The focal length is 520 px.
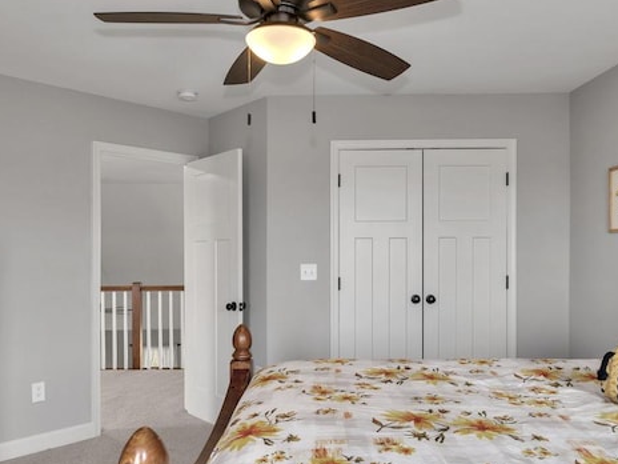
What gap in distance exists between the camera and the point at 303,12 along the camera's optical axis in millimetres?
1686

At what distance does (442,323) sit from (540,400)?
80.8 inches

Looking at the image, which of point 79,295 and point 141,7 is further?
point 79,295

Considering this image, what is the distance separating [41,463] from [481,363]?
281 centimetres

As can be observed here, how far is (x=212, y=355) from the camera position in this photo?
404 cm

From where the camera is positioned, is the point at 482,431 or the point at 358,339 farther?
the point at 358,339

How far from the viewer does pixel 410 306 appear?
149 inches

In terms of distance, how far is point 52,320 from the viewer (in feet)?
11.8

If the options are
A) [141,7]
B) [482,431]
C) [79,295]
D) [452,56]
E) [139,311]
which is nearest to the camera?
[482,431]

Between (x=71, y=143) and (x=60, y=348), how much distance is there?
1441 millimetres

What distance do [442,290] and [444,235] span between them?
396 millimetres

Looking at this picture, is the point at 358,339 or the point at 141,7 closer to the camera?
the point at 141,7

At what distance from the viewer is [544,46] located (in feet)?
9.54

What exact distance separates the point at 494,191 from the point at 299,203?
142 cm

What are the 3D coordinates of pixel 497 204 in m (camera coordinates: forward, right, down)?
(3.79, 1.37, -0.20)

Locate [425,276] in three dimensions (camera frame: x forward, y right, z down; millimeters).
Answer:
(3785, 845, 324)

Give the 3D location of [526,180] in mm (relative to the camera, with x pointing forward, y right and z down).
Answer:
(3761, 1567, -369)

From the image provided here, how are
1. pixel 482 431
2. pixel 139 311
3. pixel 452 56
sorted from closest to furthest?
pixel 482 431, pixel 452 56, pixel 139 311

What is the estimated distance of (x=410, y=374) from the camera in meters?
2.11

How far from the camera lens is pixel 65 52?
2978 mm

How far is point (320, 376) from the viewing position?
2052 mm

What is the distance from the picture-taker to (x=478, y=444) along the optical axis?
1.32m

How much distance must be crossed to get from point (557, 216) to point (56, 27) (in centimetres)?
339
